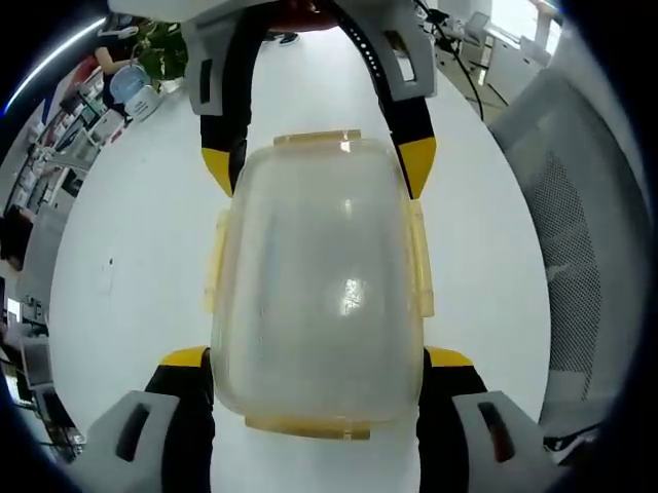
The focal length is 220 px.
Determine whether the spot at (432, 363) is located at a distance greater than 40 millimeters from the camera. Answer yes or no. yes
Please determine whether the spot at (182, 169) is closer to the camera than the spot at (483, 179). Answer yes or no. no
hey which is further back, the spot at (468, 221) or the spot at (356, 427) The spot at (468, 221) is further away.
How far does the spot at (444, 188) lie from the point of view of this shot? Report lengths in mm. The spot at (444, 188) sits about 192 millimeters away.
